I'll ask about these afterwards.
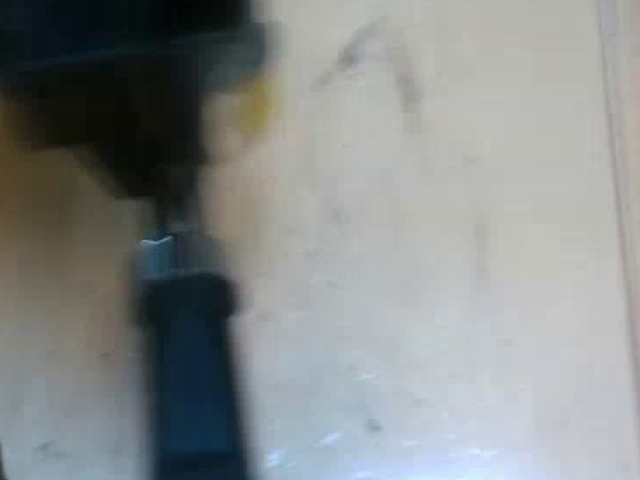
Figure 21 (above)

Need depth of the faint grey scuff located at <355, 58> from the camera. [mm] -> 376
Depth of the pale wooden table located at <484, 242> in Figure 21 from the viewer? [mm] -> 345
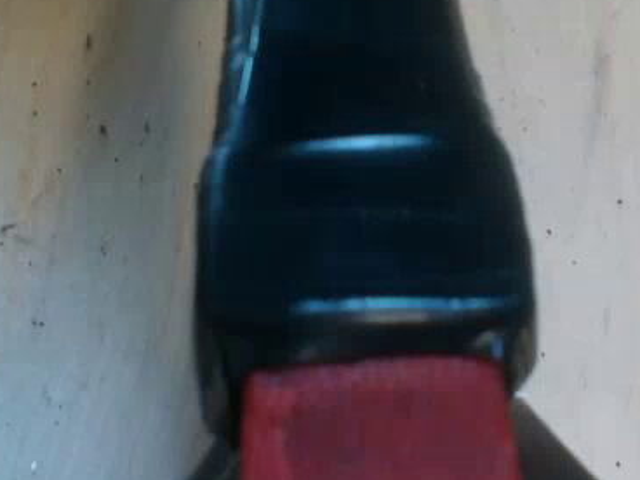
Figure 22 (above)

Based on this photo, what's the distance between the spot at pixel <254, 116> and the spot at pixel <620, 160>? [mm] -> 183
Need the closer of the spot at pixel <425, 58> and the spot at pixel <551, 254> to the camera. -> spot at pixel <425, 58>
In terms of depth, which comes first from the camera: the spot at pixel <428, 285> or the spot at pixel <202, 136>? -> spot at pixel <428, 285>
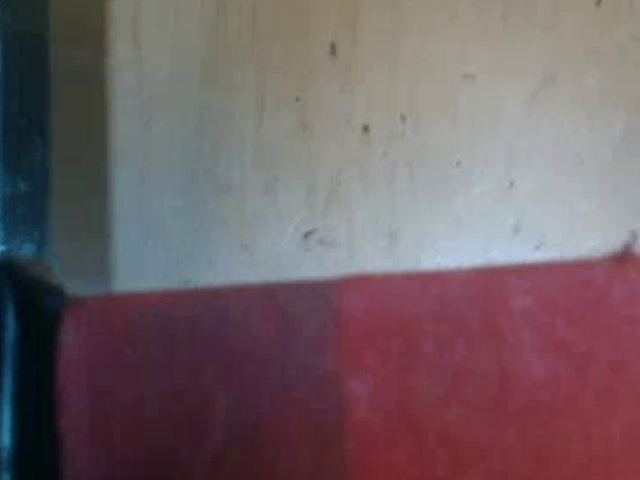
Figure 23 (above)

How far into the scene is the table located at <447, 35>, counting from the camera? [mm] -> 293
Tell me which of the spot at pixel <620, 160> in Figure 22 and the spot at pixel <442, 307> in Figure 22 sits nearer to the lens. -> spot at pixel <442, 307> in Figure 22
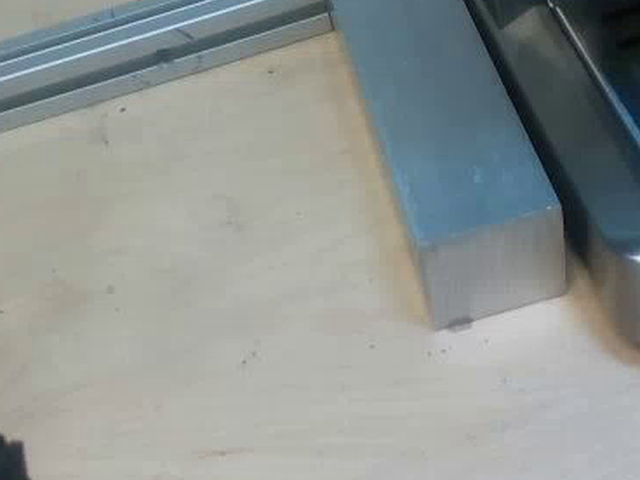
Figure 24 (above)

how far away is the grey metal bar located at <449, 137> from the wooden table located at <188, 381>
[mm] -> 132
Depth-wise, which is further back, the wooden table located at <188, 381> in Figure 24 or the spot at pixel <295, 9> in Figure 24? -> spot at pixel <295, 9> in Figure 24
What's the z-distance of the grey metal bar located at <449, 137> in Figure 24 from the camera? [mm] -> 380
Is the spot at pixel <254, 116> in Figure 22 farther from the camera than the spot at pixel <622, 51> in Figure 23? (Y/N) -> N
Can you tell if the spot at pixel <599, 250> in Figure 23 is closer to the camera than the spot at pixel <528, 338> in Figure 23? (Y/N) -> N
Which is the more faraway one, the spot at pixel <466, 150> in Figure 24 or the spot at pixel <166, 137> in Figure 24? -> spot at pixel <166, 137> in Figure 24
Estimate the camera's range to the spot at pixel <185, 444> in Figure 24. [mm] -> 377
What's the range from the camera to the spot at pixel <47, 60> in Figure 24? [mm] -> 499
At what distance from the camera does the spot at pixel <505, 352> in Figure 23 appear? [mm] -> 84
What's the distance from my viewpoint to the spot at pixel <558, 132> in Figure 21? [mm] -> 359
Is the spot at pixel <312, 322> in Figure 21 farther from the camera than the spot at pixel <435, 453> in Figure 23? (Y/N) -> Y
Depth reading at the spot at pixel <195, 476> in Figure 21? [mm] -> 204
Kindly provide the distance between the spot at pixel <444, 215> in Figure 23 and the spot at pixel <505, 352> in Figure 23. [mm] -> 200
